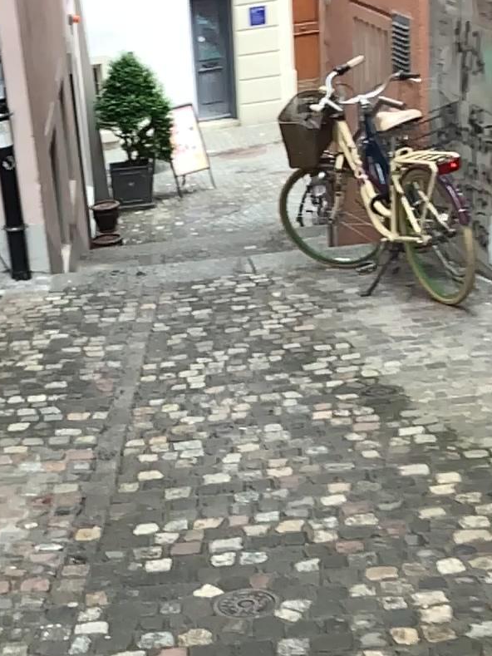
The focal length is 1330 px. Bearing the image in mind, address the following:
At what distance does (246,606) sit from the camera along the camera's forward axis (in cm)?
362

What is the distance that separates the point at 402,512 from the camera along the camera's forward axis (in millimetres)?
4169

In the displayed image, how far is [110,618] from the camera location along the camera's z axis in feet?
11.9

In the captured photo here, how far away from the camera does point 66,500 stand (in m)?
4.53

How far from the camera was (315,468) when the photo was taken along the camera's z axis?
15.1 feet
